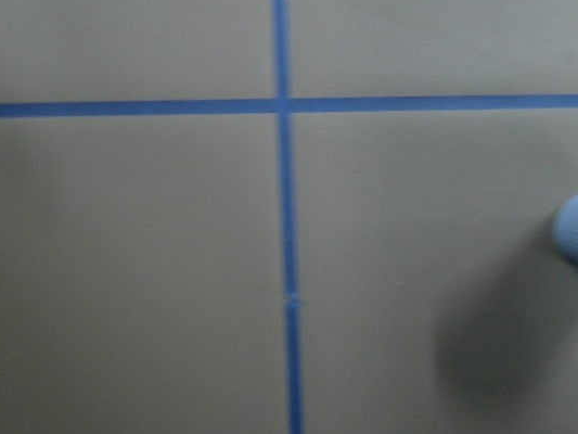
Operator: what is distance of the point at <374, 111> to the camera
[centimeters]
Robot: 35.2 cm.
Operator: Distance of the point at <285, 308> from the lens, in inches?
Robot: 14.0 in.
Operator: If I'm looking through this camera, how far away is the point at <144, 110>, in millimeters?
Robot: 352 mm.
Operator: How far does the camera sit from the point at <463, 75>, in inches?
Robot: 13.8 in.
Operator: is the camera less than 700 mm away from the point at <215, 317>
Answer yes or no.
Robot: Yes.
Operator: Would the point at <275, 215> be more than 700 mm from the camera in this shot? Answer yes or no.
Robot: No.
